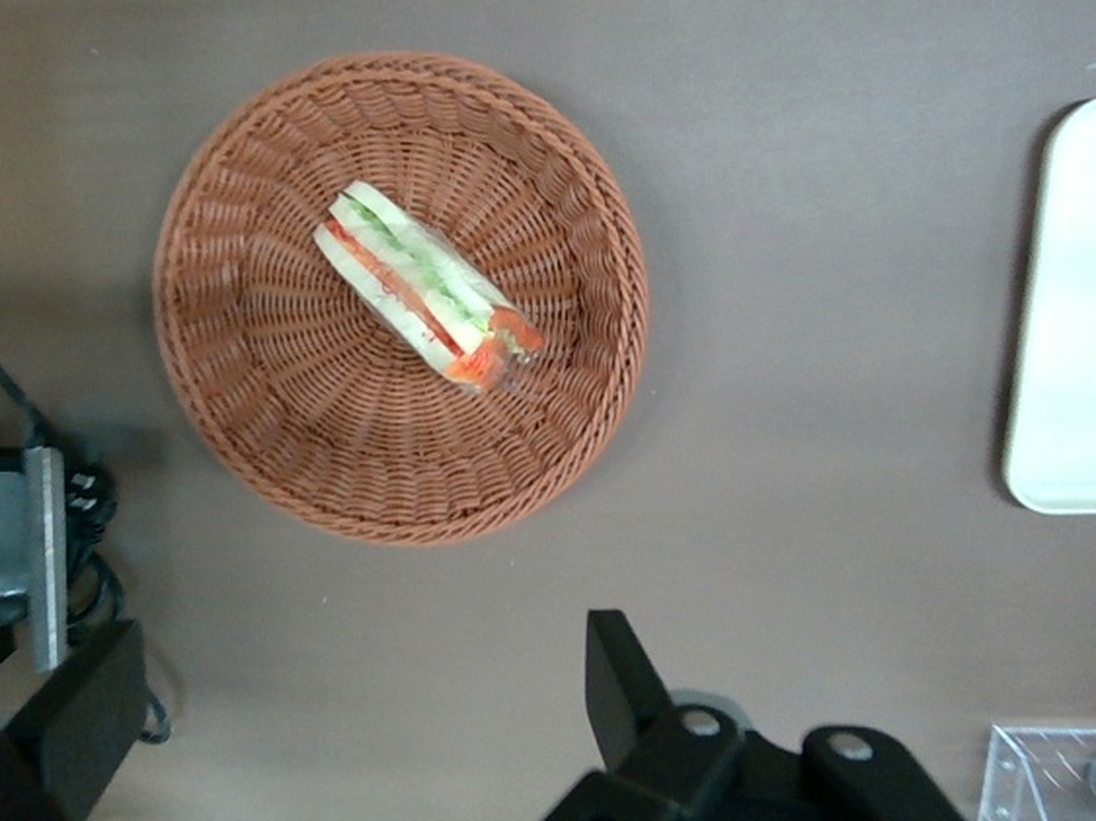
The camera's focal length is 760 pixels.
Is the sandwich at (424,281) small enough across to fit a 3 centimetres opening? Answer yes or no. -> No
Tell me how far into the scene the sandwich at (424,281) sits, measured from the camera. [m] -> Estimated at 0.393 metres.
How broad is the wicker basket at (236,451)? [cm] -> Just about 29.1 centimetres.
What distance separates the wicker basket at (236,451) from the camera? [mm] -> The wicker basket at (236,451) sits about 474 millimetres away.
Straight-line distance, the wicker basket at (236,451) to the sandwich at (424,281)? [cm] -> ~17.7 centimetres
